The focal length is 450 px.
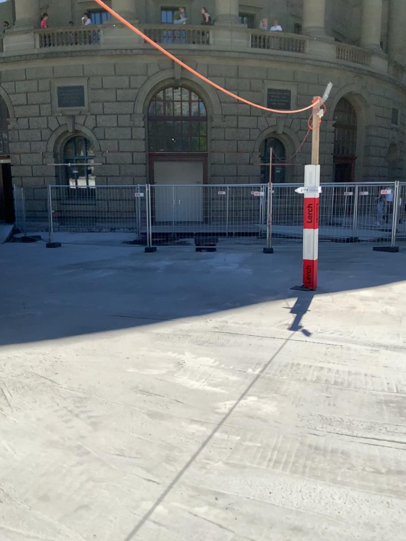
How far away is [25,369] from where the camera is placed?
12.3 ft

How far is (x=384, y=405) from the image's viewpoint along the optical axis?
3182 mm

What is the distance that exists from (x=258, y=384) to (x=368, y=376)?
93 cm

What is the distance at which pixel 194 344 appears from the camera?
4.48 metres

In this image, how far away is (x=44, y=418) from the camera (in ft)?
9.69

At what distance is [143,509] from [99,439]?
690 mm

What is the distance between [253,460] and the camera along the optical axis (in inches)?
99.0

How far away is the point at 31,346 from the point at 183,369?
153cm

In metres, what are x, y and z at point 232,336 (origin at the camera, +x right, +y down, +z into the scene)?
(0.30, 0.71, 4.75)

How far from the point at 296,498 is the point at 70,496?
43.3 inches

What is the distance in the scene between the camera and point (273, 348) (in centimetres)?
433

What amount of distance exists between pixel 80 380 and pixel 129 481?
1.42m

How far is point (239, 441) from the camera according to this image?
2711 mm

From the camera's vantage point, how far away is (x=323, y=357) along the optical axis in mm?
4078

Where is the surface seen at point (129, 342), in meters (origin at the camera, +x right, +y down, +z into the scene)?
(-0.75, 0.74, 4.50)

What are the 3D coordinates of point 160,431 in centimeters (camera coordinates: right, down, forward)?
(-27, 102, 283)

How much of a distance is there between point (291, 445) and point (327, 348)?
5.81 ft

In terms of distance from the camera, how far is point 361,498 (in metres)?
2.19
